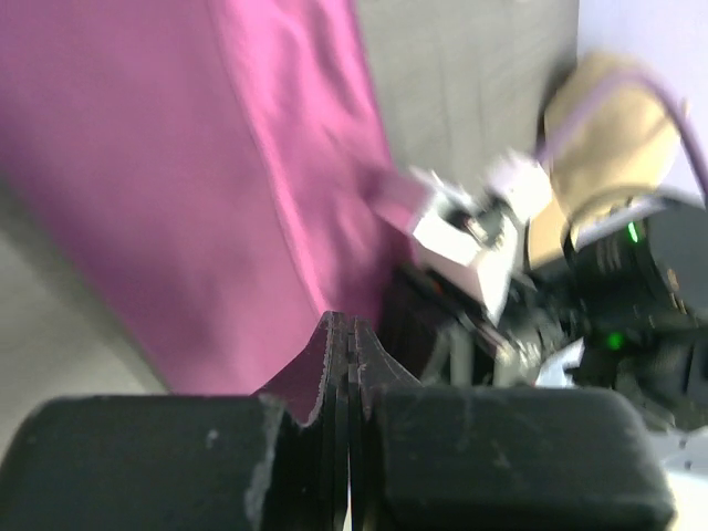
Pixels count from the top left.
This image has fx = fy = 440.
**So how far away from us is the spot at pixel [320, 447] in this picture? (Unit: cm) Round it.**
Close to 5 centimeters.

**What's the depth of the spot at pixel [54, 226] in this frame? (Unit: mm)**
Maybe 124 millimeters.

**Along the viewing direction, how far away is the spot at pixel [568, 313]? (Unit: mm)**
About 241 millimeters.

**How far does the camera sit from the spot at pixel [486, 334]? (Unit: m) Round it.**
0.20 meters or so.

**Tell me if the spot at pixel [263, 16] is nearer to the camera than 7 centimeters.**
No

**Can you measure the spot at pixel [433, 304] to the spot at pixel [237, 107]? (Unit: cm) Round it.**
Best guess: 13 centimeters.

